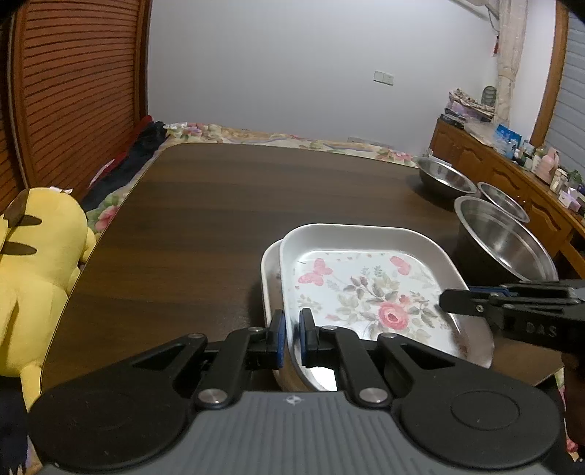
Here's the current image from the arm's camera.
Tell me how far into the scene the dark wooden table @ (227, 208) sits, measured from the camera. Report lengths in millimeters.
roughly 298 millimetres
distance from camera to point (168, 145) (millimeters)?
roughly 955 millimetres
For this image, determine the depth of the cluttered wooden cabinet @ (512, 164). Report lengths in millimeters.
roughly 1206 millimetres
